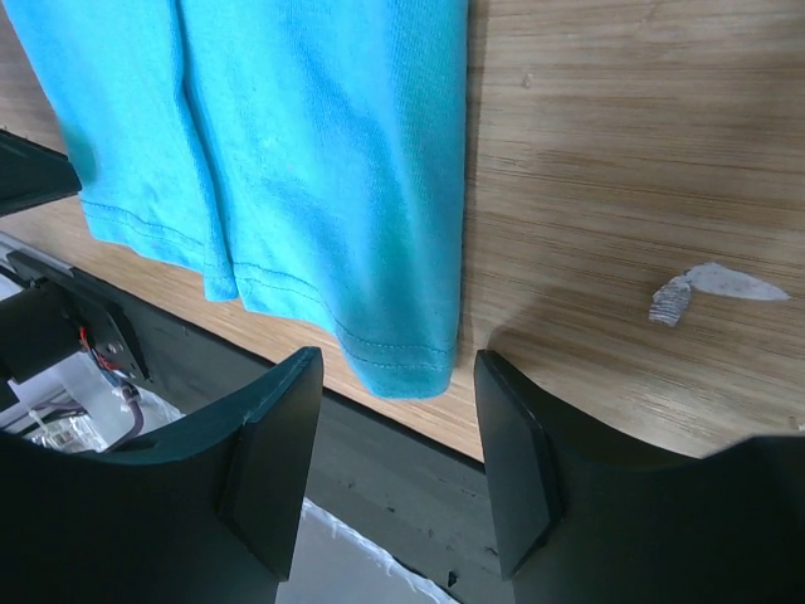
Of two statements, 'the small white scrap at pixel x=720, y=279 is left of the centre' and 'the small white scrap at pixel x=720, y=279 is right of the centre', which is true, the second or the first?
the second
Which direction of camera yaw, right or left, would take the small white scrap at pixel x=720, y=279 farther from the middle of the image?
left
